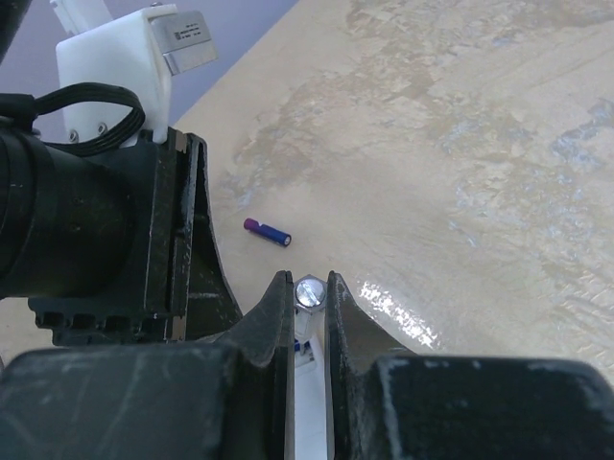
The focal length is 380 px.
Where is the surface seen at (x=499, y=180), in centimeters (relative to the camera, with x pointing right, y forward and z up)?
(12.9, 26.2, 3.9)

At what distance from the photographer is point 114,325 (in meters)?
0.15

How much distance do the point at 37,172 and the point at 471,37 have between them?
0.35 metres

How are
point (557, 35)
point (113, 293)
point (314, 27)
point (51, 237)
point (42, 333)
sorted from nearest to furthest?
point (51, 237)
point (113, 293)
point (557, 35)
point (42, 333)
point (314, 27)

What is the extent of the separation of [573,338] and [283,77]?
0.34m

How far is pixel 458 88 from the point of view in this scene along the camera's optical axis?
0.31m

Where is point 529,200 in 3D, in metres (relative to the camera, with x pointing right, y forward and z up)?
(0.143, 0.249, 0.023)

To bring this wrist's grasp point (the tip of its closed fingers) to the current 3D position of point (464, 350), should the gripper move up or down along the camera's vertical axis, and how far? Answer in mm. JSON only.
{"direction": "down", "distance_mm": 50}

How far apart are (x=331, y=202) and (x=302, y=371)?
5.06 inches

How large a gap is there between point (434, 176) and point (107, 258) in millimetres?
224

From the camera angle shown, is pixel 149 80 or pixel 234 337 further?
pixel 149 80

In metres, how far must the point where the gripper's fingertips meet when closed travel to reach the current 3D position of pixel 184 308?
0.05

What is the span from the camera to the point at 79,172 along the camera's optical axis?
0.13 metres

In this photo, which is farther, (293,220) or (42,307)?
(293,220)

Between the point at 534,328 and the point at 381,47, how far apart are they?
0.928 feet

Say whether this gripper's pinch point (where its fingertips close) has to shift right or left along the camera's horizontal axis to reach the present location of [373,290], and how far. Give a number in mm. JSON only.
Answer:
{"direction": "right", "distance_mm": 41}

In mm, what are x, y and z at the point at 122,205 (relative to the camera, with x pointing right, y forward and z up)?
(-74, 144, 12)

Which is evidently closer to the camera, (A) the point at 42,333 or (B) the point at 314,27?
(A) the point at 42,333

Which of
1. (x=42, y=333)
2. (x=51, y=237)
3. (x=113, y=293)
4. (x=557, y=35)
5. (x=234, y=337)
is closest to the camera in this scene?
(x=234, y=337)

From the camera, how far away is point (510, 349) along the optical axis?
0.21 m

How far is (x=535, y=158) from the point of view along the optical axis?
26.1 cm

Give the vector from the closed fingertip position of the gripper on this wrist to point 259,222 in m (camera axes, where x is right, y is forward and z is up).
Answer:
(-0.043, 0.153, 0.028)

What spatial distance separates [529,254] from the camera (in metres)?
0.23

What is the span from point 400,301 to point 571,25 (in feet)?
0.87

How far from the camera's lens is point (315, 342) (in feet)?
0.82

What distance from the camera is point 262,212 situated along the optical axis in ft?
1.04

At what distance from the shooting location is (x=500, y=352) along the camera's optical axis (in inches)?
8.49
